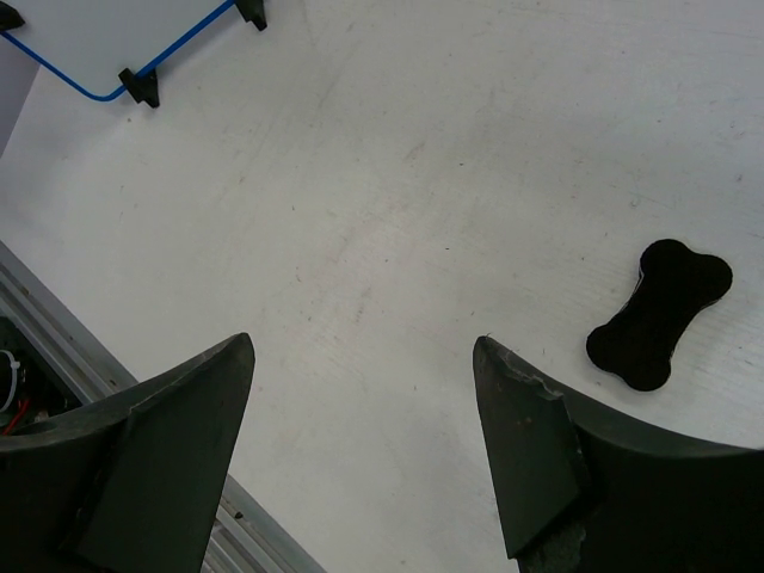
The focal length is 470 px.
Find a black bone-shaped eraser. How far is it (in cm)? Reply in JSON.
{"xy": [659, 313], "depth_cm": 22.1}
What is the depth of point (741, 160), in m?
0.232
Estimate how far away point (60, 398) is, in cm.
47.0
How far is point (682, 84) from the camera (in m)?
0.251
